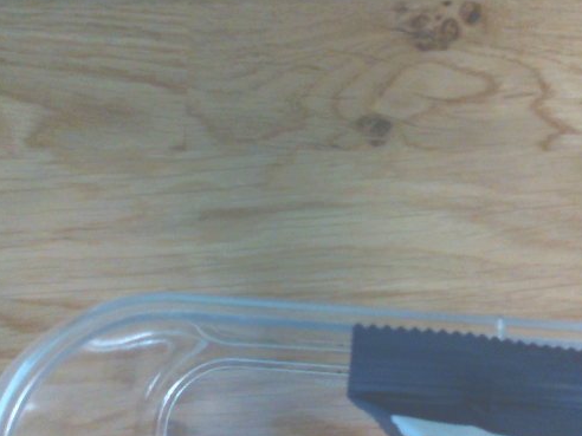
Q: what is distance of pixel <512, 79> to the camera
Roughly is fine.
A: about 24 cm
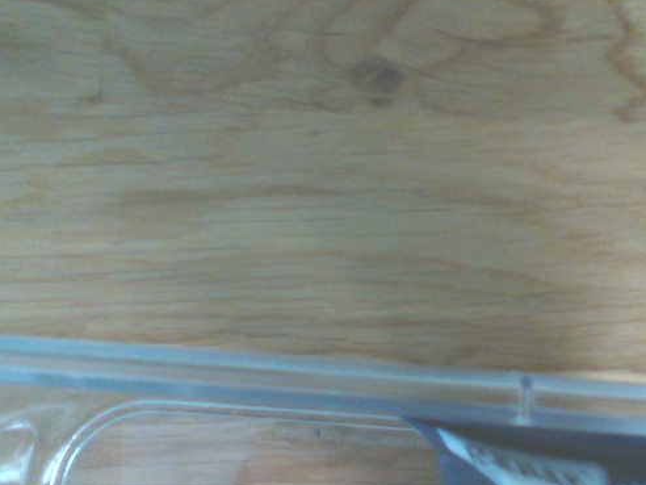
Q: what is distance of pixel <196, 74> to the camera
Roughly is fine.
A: about 19 cm
